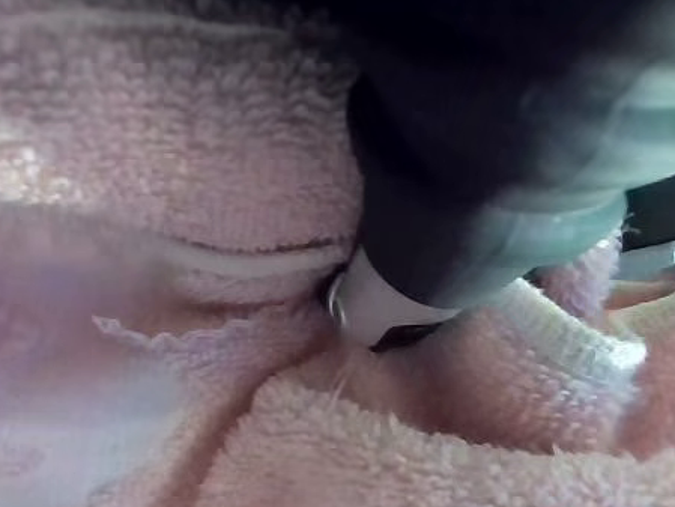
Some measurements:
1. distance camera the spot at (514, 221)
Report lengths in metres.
0.078 m
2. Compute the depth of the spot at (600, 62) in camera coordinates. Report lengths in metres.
0.050 m
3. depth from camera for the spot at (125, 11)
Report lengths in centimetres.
8.7 cm
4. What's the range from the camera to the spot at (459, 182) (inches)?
2.8 in
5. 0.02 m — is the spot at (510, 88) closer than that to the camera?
no
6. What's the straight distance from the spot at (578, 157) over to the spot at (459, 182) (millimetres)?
18 mm
